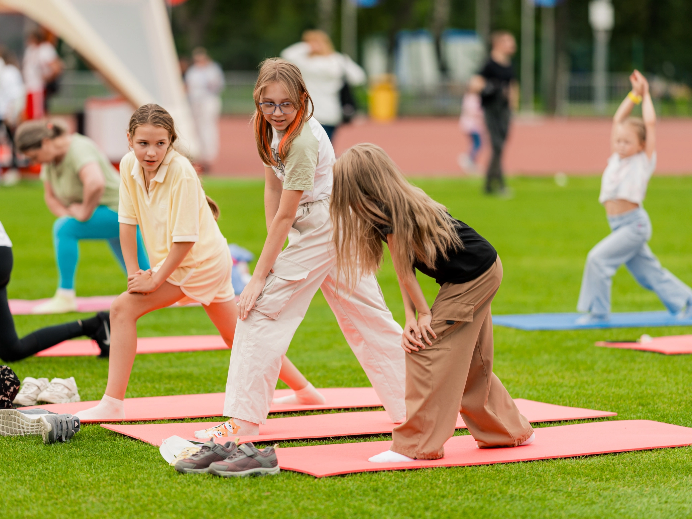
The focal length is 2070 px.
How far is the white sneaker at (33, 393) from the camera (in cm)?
1106.6
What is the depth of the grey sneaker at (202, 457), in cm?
836.7
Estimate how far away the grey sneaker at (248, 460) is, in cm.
823.4
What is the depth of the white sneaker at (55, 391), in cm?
1112.1
